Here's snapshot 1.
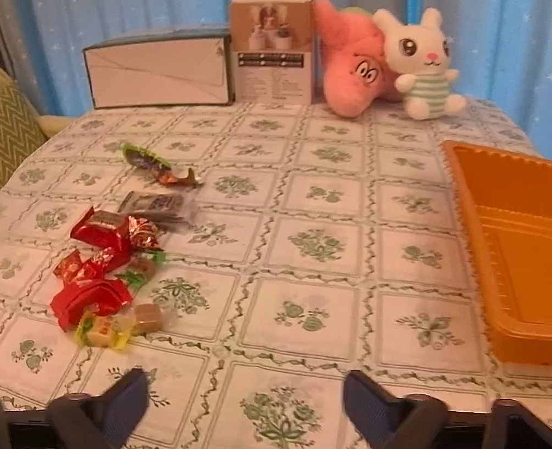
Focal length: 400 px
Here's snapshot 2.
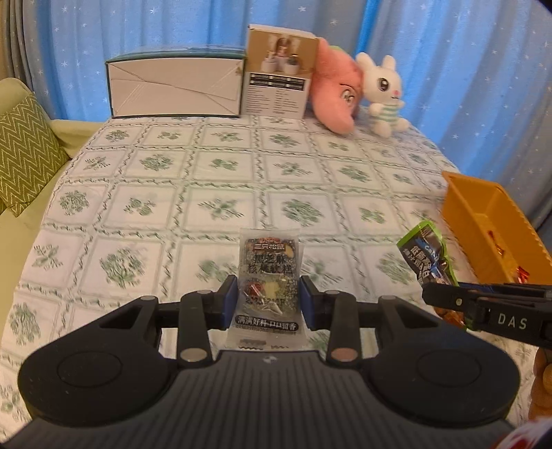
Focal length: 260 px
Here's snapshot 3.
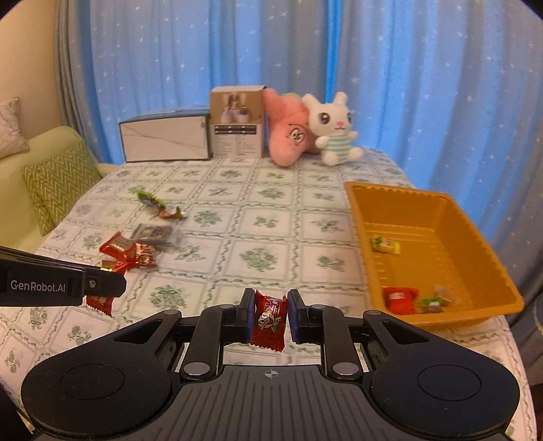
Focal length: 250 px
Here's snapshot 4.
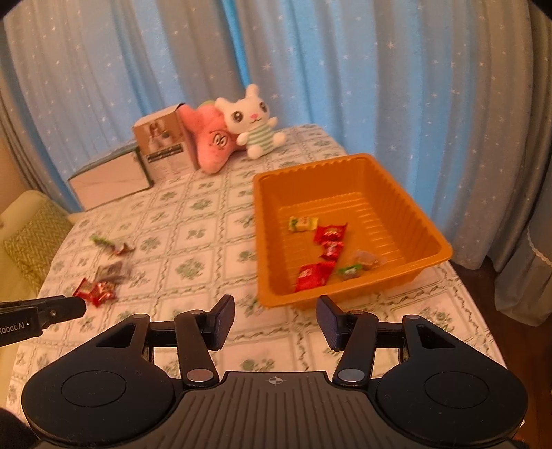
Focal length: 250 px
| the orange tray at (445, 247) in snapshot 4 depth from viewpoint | 24cm |
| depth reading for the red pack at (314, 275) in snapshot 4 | 30cm |
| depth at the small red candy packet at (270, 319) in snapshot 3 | 12cm |
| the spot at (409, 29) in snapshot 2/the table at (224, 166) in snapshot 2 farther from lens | the spot at (409, 29) in snapshot 2 |
